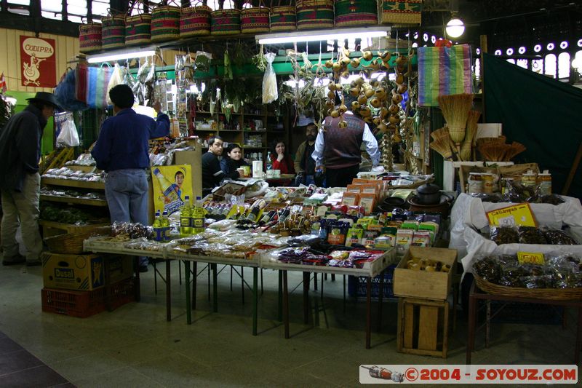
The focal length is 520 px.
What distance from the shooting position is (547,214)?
4.12 meters

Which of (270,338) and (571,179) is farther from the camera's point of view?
(571,179)

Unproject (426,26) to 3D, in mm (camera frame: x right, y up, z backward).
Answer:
(1534, 1892, -5934)

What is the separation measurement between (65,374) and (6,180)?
11.4 ft

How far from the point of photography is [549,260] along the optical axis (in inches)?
140

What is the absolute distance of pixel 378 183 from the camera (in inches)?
209

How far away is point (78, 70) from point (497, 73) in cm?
557

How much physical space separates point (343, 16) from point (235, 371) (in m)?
4.03

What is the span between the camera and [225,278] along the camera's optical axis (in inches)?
230

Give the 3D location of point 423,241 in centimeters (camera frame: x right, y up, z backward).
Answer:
(103, -37, -408)

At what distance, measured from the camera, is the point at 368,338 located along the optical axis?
12.0ft

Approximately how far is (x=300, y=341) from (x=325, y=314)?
718 millimetres

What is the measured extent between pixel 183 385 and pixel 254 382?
420 mm

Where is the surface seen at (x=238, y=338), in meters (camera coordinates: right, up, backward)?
(-0.39, -1.08, -3.93)

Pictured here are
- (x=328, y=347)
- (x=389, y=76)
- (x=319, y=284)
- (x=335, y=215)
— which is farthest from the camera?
(x=389, y=76)

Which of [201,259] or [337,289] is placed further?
[337,289]

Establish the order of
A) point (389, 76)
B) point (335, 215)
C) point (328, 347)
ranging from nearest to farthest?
point (328, 347) < point (335, 215) < point (389, 76)

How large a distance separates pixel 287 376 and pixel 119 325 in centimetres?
168

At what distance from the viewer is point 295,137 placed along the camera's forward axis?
13.0 metres

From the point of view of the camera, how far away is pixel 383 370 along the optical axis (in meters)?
3.21

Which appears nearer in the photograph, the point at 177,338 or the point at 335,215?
the point at 177,338

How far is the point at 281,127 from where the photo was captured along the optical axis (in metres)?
12.6

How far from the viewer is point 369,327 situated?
362 centimetres
